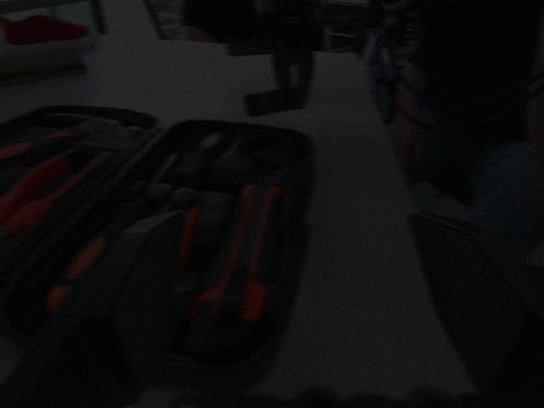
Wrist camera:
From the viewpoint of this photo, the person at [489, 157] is 82.2 cm away.
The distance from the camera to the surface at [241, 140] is 31.3 cm.
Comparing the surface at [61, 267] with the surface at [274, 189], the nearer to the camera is the surface at [61, 267].
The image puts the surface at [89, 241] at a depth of 19.6 cm.
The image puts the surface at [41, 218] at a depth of 21.0 cm.
